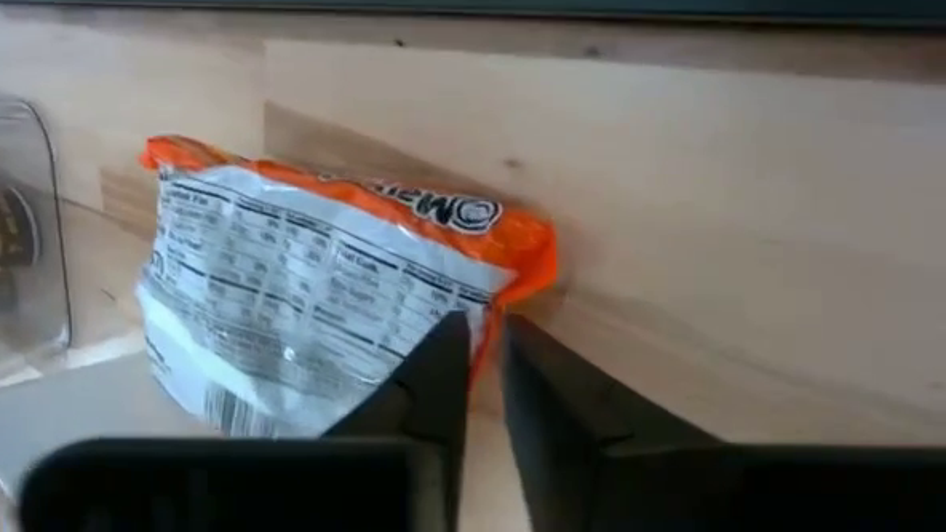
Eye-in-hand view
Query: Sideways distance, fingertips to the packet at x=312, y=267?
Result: Around 0.043 m left.
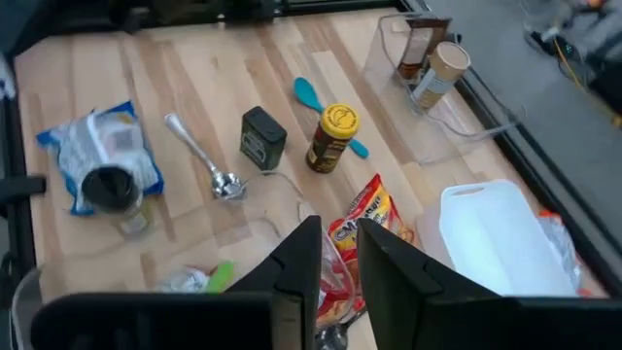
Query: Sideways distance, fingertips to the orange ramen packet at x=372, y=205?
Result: Around 0.067 m right.
